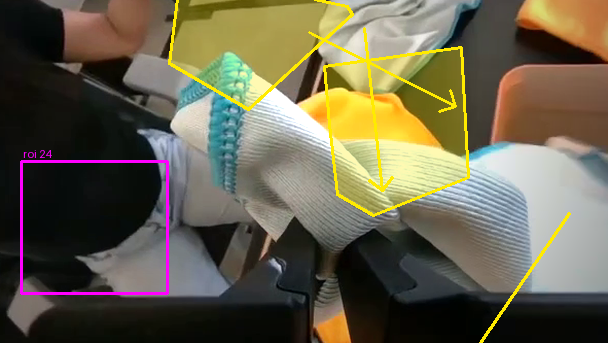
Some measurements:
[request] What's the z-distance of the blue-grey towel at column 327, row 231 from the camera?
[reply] 8.6 centimetres.
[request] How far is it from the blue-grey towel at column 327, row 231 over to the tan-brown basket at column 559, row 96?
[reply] 31.1 centimetres.
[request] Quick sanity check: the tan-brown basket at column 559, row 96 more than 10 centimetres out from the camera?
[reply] Yes.
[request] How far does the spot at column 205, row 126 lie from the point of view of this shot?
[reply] 9.4 centimetres.
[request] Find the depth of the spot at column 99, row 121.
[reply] 68.0 centimetres.
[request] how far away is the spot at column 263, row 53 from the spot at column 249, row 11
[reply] 38.0 centimetres.
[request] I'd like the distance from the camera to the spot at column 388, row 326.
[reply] 6.2 centimetres.
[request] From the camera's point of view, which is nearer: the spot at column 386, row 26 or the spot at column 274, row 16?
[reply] The spot at column 386, row 26.
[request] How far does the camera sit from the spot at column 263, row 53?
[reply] 183.2 centimetres.
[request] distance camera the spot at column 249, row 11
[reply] 201.6 centimetres.
